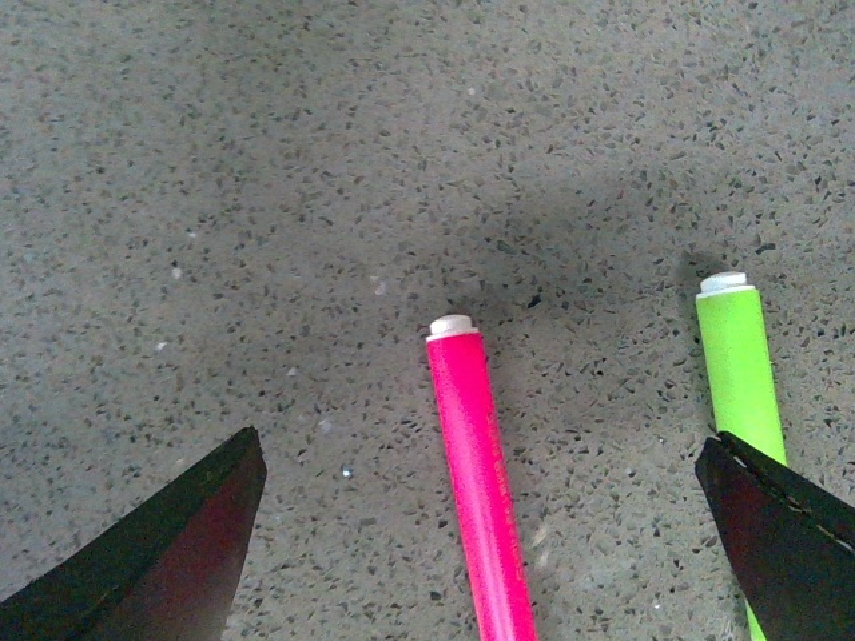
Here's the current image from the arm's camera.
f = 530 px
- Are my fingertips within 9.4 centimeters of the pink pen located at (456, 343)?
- yes
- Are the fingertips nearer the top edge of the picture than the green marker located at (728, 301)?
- no
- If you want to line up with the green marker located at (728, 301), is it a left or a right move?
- right
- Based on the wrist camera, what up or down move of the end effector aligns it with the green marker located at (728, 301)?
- up 0.5 centimeters
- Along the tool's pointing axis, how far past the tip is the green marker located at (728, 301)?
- approx. 5.1 centimeters
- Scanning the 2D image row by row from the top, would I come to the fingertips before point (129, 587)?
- yes
